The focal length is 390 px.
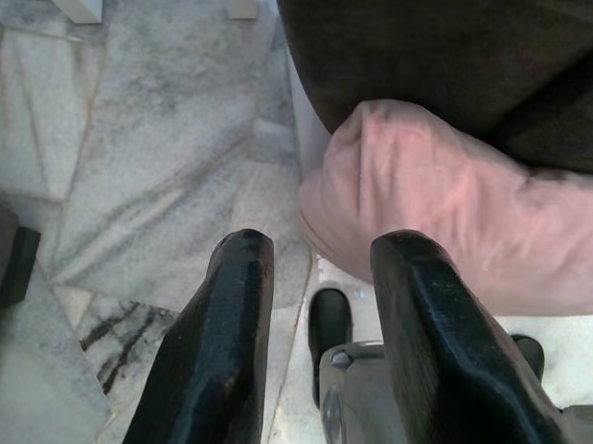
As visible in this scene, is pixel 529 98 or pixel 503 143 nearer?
pixel 529 98

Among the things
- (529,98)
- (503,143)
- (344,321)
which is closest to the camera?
(529,98)

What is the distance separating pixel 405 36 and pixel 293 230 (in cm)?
42.4

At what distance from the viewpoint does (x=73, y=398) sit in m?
0.643

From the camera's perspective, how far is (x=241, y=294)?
68mm

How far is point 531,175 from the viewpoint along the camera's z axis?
35.5 cm

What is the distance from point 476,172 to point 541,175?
2.79 inches

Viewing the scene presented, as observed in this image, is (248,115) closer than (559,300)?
No

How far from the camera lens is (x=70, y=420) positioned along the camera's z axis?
0.640 meters

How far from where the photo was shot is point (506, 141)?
0.371m

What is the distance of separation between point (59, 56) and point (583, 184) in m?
0.828

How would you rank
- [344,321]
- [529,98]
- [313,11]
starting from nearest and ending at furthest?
1. [313,11]
2. [529,98]
3. [344,321]

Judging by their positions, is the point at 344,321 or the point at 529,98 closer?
the point at 529,98

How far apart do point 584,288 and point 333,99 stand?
0.975ft

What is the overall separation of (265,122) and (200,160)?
0.427 ft

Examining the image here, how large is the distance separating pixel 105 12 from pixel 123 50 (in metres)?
0.082

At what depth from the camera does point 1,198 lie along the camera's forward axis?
68.6 centimetres

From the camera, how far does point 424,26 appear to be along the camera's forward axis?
244 mm

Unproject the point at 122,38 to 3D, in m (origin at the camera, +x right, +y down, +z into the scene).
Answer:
(-0.319, -0.335, 0.705)

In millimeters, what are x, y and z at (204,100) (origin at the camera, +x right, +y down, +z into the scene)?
(-162, -214, 684)

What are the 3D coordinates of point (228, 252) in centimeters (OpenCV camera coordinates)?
(-1.5, 0.6, 8.3)

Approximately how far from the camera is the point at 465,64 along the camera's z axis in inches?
10.93

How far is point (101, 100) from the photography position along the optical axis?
0.695m
